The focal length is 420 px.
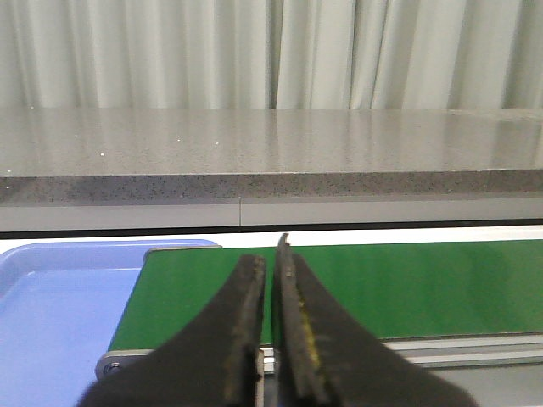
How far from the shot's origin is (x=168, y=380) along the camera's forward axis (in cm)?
5.4

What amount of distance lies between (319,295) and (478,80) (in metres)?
1.088

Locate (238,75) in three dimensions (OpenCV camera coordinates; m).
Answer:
(-0.079, -0.267, 1.003)

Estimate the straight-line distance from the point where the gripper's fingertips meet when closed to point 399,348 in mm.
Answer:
234

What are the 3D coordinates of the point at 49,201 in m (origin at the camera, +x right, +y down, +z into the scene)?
(-0.310, 0.021, 0.588)

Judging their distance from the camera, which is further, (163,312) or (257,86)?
(257,86)

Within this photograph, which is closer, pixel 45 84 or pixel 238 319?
pixel 238 319

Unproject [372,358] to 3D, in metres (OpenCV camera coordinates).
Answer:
(0.015, 0.026, 0.063)

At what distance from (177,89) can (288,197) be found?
1.742ft

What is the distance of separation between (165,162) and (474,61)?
0.786 m

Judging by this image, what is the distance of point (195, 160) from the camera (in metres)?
0.647

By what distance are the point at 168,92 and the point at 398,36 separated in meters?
0.559

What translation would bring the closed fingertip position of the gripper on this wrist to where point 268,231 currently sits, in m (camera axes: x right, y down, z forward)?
(-0.005, 0.037, 0.520)

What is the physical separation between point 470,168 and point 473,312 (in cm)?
33.0

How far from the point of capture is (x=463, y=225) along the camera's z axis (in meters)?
0.649

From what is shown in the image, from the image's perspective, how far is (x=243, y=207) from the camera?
2.020ft

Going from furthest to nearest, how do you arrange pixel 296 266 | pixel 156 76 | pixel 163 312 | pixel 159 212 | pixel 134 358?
pixel 156 76 → pixel 159 212 → pixel 163 312 → pixel 134 358 → pixel 296 266

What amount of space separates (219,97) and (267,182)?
472 mm

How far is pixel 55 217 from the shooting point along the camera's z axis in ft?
1.968

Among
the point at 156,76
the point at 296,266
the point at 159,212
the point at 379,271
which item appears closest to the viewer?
the point at 296,266

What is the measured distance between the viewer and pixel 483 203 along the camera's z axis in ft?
2.072

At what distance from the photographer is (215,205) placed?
2.009 feet

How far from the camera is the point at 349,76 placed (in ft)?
3.321

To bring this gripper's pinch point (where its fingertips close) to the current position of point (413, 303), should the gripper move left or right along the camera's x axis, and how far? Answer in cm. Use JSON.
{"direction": "right", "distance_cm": 11.9}

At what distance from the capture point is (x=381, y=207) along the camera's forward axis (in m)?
0.629

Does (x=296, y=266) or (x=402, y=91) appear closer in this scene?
(x=296, y=266)

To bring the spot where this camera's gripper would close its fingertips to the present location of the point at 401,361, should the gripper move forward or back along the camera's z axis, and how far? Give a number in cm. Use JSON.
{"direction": "back", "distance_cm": 5.4}
